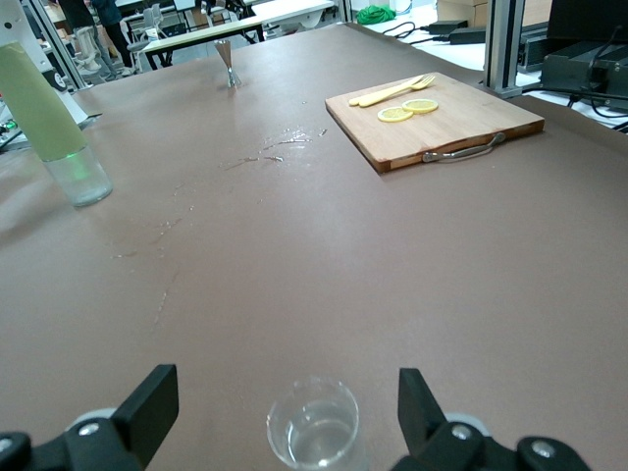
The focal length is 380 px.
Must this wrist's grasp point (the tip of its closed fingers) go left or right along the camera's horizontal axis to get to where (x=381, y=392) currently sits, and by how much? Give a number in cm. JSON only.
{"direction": "right", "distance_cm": 5.6}

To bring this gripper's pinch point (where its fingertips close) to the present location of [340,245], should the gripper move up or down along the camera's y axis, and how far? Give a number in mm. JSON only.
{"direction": "up", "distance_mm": 51}

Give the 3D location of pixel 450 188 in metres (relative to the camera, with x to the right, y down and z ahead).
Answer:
(0.159, -0.057, 0.447)

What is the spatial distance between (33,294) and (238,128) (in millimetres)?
480

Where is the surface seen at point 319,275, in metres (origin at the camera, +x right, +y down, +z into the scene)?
(0.003, 0.037, 0.372)

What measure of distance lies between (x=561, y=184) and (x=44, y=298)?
0.591 m

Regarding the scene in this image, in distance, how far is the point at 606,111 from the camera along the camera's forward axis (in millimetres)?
527

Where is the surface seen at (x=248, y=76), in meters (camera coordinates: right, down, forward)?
(-0.208, -0.497, 1.165)

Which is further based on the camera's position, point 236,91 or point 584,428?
point 236,91

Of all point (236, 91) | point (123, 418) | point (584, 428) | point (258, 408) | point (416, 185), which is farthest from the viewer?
point (236, 91)

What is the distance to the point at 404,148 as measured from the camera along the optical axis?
519 mm

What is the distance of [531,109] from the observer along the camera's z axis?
1.912 feet

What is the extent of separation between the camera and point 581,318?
277mm

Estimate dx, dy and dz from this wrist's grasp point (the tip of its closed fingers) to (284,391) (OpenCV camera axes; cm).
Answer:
(-1.3, 5.2, 11.3)

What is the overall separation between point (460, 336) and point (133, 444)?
0.778ft

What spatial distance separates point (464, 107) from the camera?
0.593 meters

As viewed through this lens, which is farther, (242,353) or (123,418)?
(242,353)

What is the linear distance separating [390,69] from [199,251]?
707 millimetres

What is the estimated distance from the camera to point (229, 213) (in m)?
0.505

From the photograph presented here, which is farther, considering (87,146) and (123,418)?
(87,146)

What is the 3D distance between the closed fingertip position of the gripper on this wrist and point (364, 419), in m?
0.112

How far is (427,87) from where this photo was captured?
2.291ft

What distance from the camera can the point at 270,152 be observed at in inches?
25.30

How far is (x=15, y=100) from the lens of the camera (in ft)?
1.706

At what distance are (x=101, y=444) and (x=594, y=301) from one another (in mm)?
327

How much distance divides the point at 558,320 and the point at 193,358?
288 millimetres

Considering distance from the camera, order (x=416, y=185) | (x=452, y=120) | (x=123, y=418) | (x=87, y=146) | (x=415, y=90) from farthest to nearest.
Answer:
(x=415, y=90), (x=87, y=146), (x=452, y=120), (x=416, y=185), (x=123, y=418)
